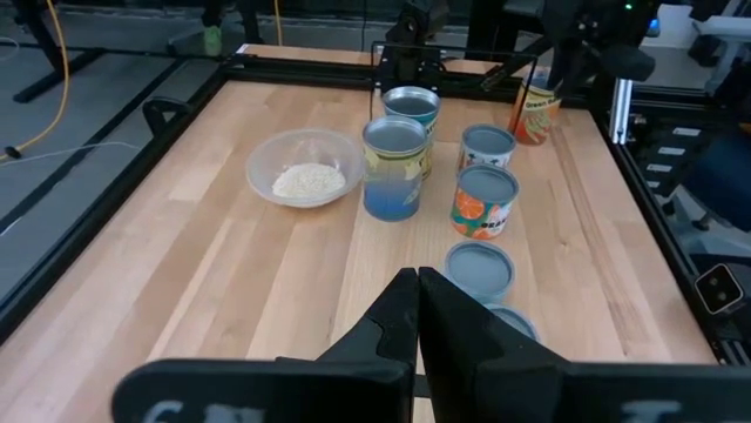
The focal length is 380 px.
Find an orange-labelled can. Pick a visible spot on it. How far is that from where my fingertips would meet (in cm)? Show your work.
Where the fingertips would meet: at (414, 281), depth: about 11.0 cm
Orange-labelled can: at (535, 109), depth: about 59.0 cm
Ahead = object depth - fingertip depth = 59.0 - 11.0 = 48.0 cm
Right of the fingertips: about 23.5 cm
Down from the fingertips: about -18.3 cm
Straight-line distance = sqrt(ahead^2 + right^2 + down^2) = sqrt(48.0^2 + 23.5^2 + (-18.3)^2) = 56.5 cm
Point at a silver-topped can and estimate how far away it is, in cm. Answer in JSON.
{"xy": [411, 101], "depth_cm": 44.6}
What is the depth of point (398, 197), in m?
0.421
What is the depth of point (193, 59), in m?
2.591
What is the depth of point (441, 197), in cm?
47.3
